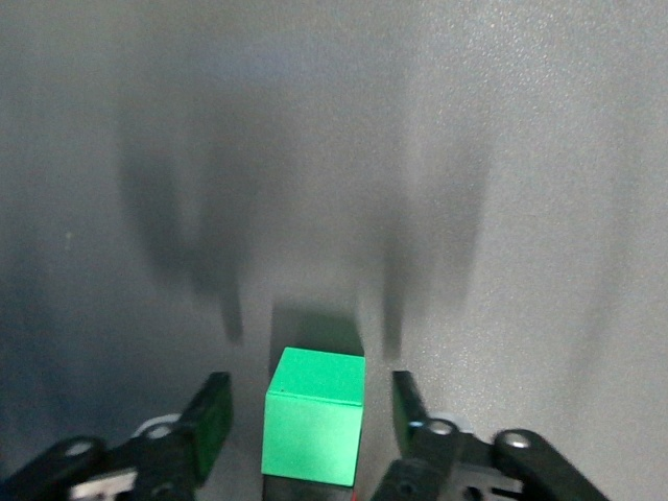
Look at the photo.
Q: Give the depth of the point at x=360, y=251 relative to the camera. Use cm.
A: 16.0 centimetres
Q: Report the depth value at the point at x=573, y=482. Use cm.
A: 8.9 centimetres
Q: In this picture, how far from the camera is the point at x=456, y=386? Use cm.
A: 16.7 centimetres
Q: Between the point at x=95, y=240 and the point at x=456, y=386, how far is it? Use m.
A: 0.167 metres
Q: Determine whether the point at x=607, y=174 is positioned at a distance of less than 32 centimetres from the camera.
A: yep
